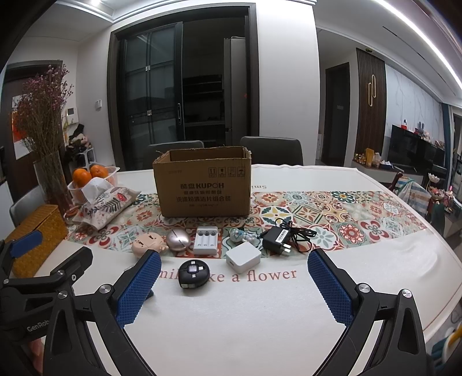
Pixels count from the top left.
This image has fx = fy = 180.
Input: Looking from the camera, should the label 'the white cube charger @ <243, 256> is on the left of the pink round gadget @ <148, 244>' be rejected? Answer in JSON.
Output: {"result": "yes"}
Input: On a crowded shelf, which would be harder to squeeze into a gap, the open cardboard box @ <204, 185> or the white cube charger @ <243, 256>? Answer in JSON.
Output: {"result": "the open cardboard box"}
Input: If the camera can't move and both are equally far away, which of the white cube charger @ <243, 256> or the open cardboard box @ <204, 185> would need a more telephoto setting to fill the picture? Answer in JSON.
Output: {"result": "the white cube charger"}
